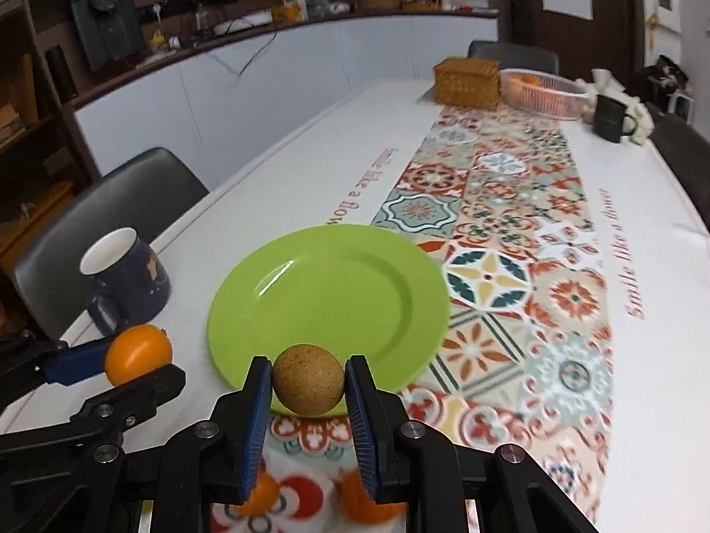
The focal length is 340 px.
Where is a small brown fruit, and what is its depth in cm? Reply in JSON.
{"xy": [307, 376], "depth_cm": 10.9}
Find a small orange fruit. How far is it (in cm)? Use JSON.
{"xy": [143, 348], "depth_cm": 14.1}
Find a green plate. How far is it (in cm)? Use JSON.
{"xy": [347, 289], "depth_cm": 32.6}
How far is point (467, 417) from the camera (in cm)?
21.5
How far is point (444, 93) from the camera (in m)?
0.689
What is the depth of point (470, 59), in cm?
75.0
